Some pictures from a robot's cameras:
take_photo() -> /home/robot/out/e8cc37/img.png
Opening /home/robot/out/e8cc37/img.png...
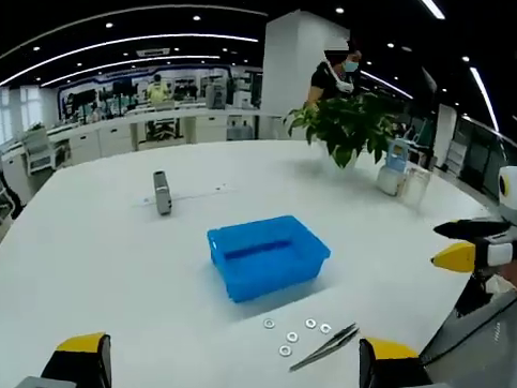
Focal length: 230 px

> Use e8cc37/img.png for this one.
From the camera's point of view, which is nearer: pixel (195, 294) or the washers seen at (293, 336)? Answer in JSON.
{"value": "washers seen at (293, 336)"}
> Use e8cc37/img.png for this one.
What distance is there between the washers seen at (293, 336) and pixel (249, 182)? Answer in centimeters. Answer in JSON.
{"value_cm": 48.3}
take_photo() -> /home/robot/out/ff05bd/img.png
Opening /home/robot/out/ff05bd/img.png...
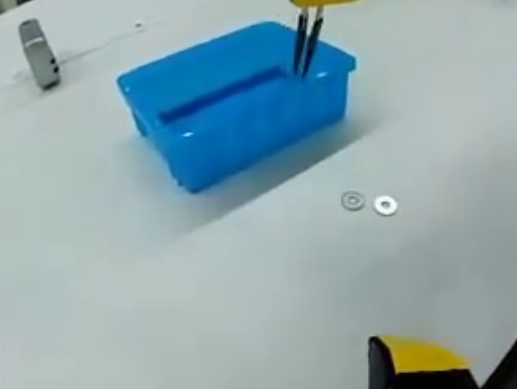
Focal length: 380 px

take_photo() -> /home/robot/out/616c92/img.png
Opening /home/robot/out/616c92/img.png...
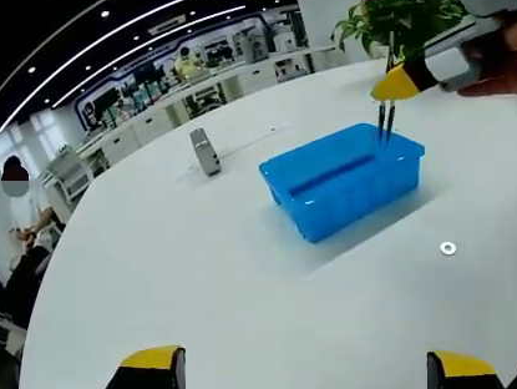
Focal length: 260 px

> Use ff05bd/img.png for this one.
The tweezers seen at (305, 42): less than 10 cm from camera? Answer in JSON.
{"value": false}
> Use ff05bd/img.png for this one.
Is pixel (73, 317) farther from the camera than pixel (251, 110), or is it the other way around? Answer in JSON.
{"value": "pixel (251, 110)"}
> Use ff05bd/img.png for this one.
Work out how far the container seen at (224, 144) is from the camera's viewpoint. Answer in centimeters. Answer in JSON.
{"value_cm": 25.3}
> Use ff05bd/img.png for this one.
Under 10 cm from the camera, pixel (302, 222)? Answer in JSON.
{"value": false}
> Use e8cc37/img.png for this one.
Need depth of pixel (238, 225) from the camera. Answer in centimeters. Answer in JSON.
{"value_cm": 36.9}
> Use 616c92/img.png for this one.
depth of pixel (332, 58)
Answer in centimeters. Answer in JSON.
{"value_cm": 288.4}
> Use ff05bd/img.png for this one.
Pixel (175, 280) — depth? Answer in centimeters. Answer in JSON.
{"value_cm": 22.3}
